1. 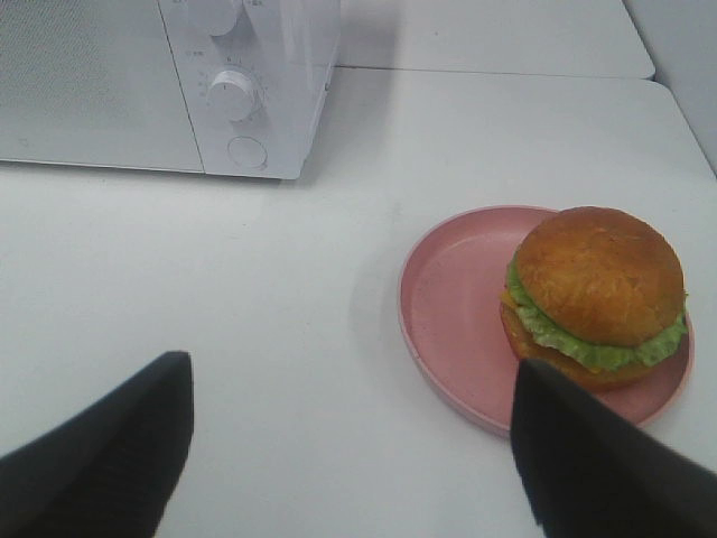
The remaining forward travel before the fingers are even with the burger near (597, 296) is 19 cm.
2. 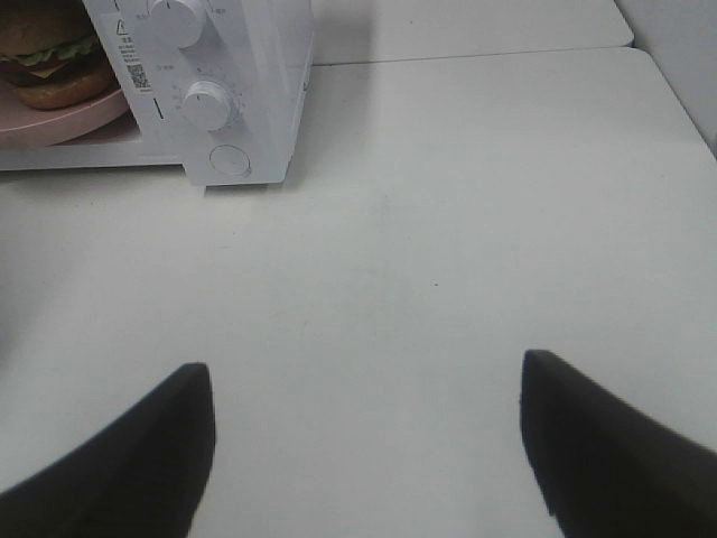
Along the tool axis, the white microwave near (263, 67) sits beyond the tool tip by 38 cm.
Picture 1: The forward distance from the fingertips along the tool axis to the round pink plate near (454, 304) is 29 cm.
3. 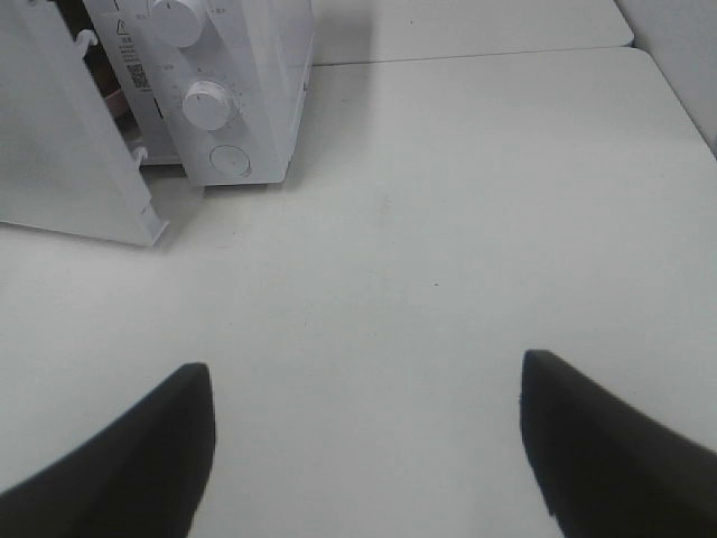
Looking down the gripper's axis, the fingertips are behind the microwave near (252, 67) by 37 cm.
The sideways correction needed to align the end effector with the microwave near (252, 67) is 8 cm to the left.
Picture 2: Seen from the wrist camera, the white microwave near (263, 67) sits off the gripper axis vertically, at 5 cm up.
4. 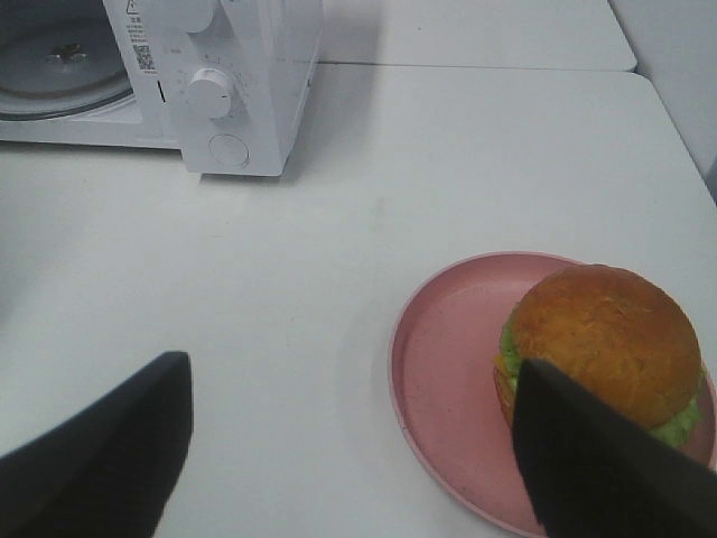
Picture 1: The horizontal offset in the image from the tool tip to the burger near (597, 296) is 13 cm to the right.
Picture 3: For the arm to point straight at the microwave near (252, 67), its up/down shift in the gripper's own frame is 5 cm up.
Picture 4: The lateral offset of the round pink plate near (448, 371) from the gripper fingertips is 6 cm to the right.
